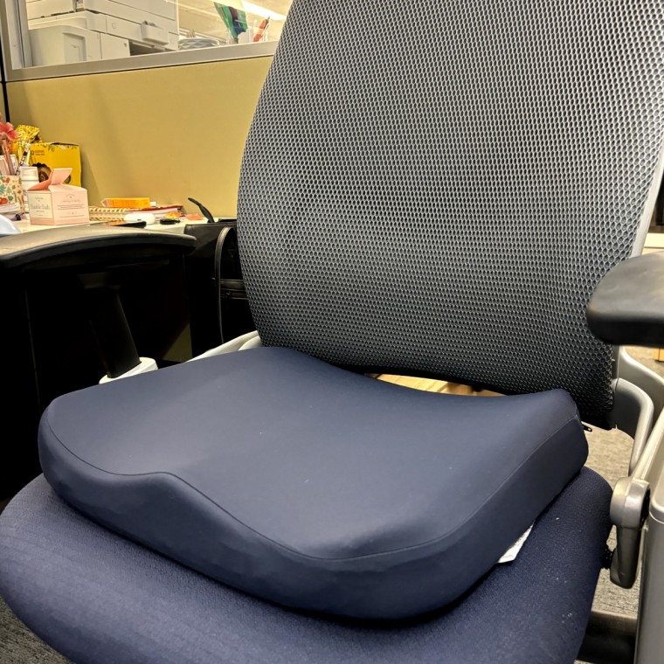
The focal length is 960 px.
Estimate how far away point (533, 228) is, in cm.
101.1
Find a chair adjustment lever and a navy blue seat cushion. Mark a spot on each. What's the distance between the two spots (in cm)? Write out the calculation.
Chair adjustment lever: at (628, 528), depth ≈ 80.2 cm
Navy blue seat cushion: at (314, 479), depth ≈ 83.0 cm
Gap across the image ≈ 26.4 cm
Depth gap = 83.0 - 80.2 = 2.8 cm
Total distance = √(gap across the image² + depth gap²) = √(26.4² + 2.8²) = 26.5 cm
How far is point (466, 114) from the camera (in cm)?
104.9
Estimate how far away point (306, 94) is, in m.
1.118
